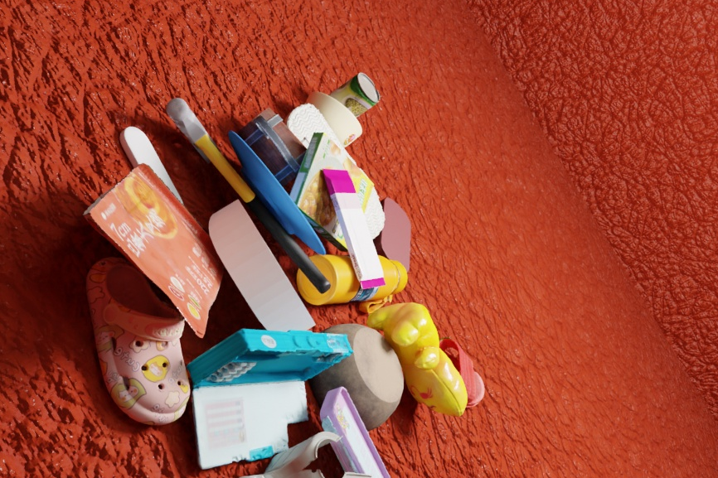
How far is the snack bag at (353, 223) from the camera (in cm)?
118.4
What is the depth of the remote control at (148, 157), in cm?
100.2
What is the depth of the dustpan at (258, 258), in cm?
99.7
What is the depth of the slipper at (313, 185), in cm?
132.1
